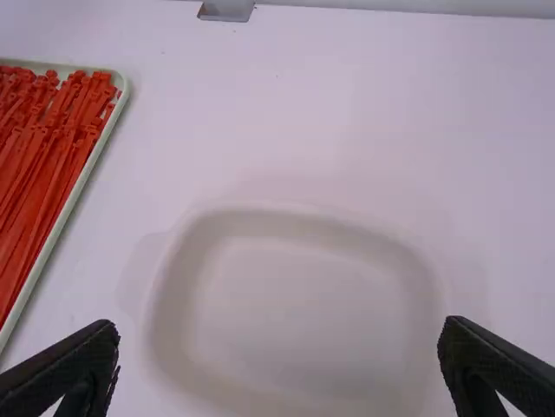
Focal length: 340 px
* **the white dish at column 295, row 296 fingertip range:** 16 centimeters
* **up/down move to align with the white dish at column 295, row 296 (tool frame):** down: 9 centimeters
